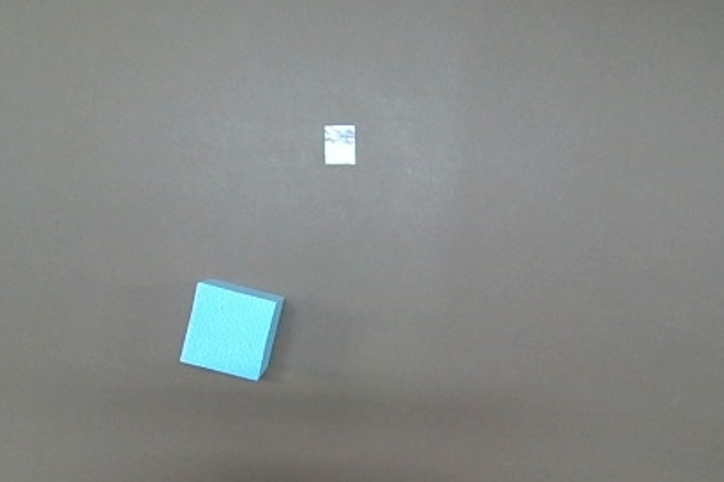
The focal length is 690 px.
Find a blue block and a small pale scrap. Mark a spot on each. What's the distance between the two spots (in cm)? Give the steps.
Blue block: pixel (233, 322), depth ≈ 50.3 cm
Small pale scrap: pixel (339, 135), depth ≈ 54.0 cm
Difference across the image ≈ 16.8 cm
Depth difference = 54.0 − 50.3 = 3.7 cm
Total distance = √(difference across the image² + depth difference²) = √(16.8² + 3.7²) = 17.2 cm
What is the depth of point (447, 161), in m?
0.54
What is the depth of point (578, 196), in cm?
54.5
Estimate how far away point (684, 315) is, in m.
0.56
